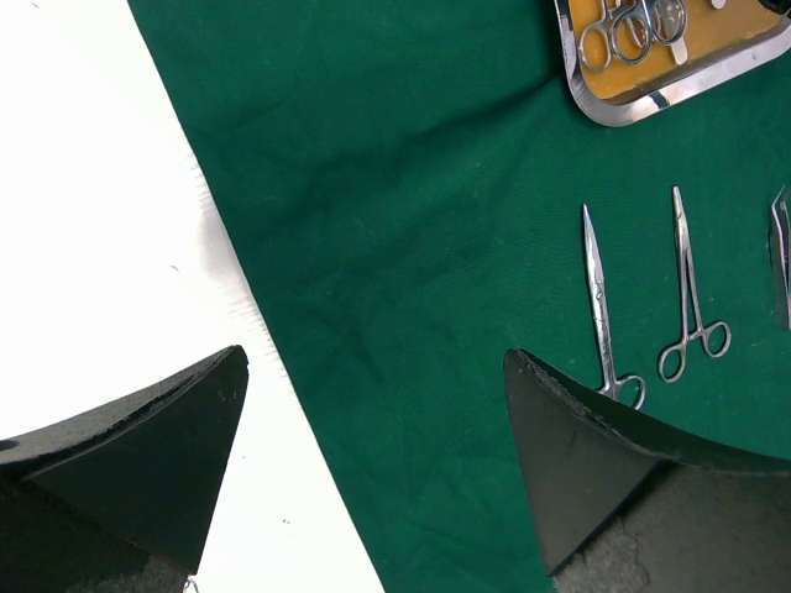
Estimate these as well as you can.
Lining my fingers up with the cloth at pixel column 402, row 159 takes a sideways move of 8 mm to the right.
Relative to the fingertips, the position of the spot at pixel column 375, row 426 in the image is lower.
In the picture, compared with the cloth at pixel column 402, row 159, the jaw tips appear lower.
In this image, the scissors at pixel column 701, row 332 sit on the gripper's right.
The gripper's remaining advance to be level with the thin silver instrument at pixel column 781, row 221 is 191 mm.
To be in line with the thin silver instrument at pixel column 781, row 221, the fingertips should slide 286 mm to the right.
